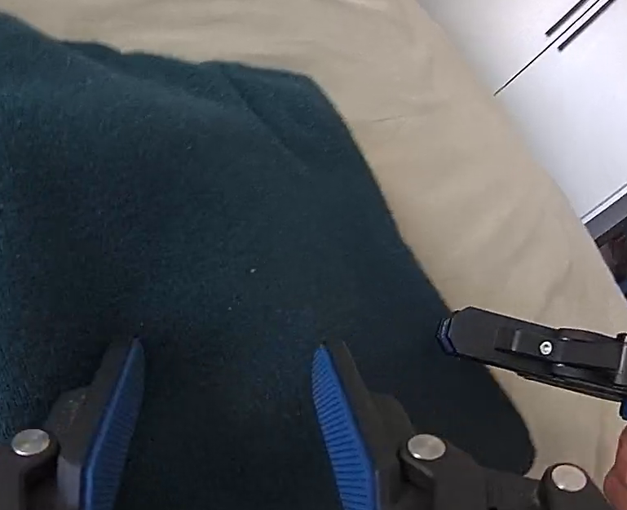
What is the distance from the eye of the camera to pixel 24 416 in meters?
0.092

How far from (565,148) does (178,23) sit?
1.520m

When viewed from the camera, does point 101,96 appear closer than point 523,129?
Yes

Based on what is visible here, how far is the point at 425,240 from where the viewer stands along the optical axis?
0.373m

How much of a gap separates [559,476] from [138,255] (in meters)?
0.121

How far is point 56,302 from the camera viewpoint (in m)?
0.111

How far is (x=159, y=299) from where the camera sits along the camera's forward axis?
140 mm

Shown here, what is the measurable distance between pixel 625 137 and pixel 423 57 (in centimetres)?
111.2

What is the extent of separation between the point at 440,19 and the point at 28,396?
1.825 metres

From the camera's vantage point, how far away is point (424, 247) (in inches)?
14.50

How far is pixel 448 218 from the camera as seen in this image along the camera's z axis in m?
0.422

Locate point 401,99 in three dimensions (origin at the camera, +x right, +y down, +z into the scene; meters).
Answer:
(0.095, -0.158, 0.498)

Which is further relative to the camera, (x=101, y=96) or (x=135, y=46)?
(x=135, y=46)

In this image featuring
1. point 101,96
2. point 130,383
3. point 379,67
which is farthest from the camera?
point 379,67

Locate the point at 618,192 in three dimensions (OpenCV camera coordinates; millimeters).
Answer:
(1013, -181, 1417)

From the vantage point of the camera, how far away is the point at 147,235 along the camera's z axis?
5.65 inches

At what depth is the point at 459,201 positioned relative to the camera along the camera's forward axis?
1.514 ft

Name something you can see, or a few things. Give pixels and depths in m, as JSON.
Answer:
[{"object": "dark teal knitted sweater", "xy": [103, 211], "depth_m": 0.133}]
